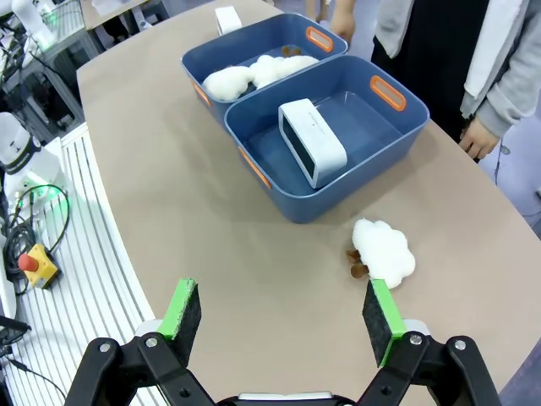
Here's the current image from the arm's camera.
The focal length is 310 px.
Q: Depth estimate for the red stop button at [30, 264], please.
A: 52.0 centimetres
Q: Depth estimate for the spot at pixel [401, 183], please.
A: 47.0 centimetres
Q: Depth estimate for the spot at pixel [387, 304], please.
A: 11.1 centimetres
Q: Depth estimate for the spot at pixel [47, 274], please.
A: 56.5 centimetres
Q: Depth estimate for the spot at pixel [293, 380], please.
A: 35.4 centimetres
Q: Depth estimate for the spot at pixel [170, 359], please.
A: 8.3 centimetres
